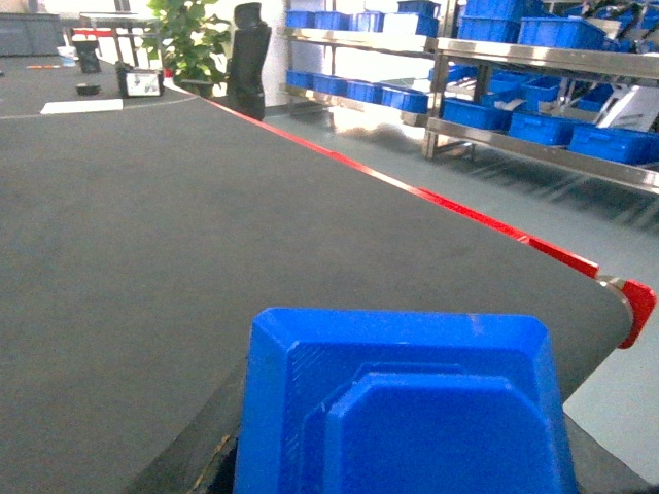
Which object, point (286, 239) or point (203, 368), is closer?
point (203, 368)

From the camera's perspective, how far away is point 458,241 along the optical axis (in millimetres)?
606

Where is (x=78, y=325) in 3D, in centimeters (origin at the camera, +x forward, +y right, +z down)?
(42.1, -26.5, 6.9)

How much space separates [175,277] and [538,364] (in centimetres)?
49.4

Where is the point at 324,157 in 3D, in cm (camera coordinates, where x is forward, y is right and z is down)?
(91.9, -3.2, -22.1)

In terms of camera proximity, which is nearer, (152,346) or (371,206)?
(152,346)

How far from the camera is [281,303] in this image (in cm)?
46.4

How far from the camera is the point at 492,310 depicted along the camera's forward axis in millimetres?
466

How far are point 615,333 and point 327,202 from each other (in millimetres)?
453

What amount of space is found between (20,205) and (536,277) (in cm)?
78.8

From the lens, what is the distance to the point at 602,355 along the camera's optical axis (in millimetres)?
458

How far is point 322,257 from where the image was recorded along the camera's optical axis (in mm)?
552

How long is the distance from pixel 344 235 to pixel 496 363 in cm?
55.2

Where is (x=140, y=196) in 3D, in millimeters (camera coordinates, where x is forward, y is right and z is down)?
(720, -345, -107)

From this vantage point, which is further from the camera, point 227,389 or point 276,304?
point 276,304

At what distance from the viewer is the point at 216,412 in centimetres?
7.2

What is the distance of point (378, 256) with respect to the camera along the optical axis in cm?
56.0

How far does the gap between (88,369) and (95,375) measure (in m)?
0.011

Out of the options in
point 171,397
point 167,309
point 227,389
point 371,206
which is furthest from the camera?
point 371,206

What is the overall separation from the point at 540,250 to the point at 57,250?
0.661 m

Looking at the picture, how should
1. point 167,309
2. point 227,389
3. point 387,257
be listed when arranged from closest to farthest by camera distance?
1. point 227,389
2. point 167,309
3. point 387,257

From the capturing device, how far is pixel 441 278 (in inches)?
20.41

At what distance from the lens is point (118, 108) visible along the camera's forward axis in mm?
1269
